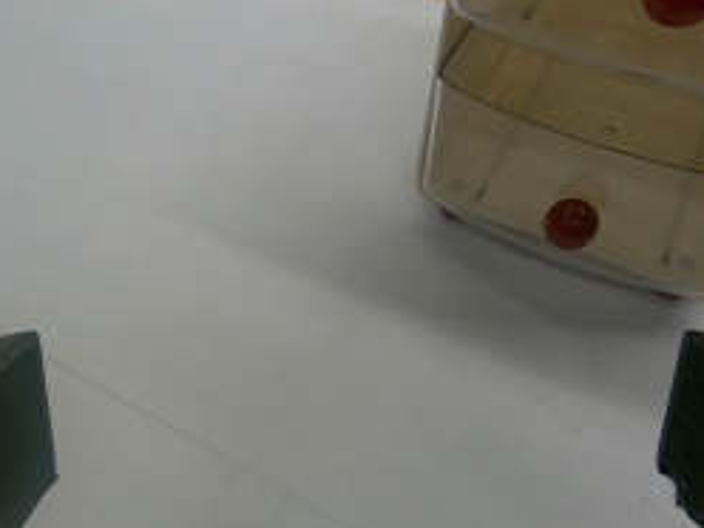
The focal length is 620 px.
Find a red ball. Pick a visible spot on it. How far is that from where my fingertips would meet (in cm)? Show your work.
Where the fingertips would meet: pixel (345, 350), depth: about 11.2 cm
Red ball: pixel (572, 217), depth: about 20.5 cm
Forward = object depth - fingertip depth = 20.5 - 11.2 = 9.3 cm
Right of the fingertips: about 8.3 cm
Down from the fingertips: about -3.9 cm
Straight-line distance = sqrt(forward^2 + right^2 + down^2) = sqrt(9.3^2 + 8.3^2 + (-3.9)^2) = 13.1 cm
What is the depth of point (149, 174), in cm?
30.9
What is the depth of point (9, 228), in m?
0.30
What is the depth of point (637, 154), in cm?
18.6
